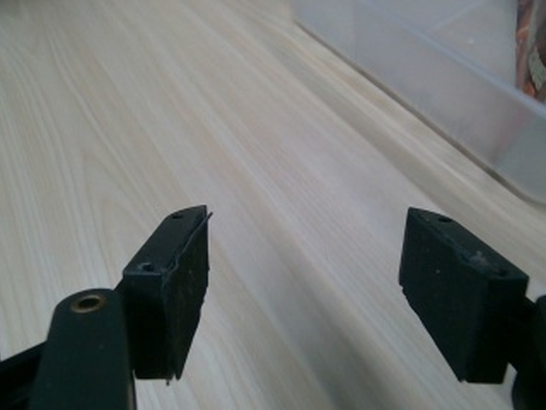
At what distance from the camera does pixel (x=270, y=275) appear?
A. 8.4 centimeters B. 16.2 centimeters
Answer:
B.
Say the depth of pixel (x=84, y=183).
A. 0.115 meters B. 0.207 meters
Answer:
B.
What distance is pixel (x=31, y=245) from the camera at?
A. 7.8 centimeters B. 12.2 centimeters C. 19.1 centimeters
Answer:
C.
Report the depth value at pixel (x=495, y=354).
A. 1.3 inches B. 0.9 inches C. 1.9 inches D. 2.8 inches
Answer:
D.
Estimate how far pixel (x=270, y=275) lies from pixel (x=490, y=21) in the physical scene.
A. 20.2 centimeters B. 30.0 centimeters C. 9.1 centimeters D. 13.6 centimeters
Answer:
A.
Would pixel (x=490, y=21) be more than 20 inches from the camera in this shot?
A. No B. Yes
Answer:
A.
